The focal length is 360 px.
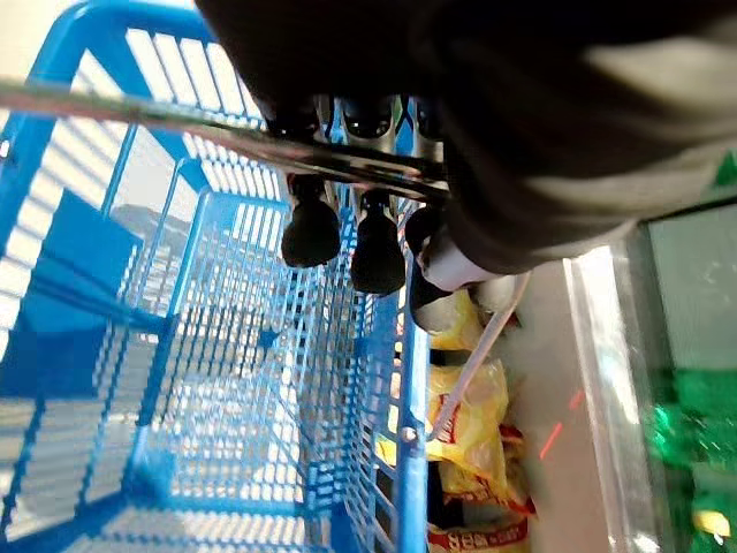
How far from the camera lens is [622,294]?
391 millimetres

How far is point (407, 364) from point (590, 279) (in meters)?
0.28

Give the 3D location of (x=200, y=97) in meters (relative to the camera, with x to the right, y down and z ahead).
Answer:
(-0.146, -0.166, 0.302)

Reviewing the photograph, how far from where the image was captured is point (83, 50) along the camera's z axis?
23.1cm

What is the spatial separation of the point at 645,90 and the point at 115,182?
0.34 m

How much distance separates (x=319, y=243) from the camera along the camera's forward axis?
117mm

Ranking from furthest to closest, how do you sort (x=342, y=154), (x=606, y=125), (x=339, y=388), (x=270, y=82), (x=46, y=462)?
(x=339, y=388), (x=46, y=462), (x=342, y=154), (x=270, y=82), (x=606, y=125)

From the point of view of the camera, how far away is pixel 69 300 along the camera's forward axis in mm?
252

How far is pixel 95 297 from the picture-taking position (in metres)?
0.28

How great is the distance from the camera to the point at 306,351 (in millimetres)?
425

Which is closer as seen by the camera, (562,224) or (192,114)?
(562,224)

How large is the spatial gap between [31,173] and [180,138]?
15.0cm

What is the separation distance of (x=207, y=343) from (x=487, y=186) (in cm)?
40.1

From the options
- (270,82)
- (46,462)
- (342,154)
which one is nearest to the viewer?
(270,82)

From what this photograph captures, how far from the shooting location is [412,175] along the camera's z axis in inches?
4.24

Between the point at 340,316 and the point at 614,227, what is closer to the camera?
the point at 614,227

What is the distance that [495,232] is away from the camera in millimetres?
70

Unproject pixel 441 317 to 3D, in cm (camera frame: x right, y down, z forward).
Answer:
(2.4, 0.8, 13.3)

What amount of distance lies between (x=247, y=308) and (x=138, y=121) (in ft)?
1.11

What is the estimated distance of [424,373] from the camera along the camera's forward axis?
0.698 feet

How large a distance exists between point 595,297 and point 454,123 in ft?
1.29

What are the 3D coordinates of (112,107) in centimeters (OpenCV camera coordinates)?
(-6.9, -4.9, 9.4)

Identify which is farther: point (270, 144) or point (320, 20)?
point (270, 144)
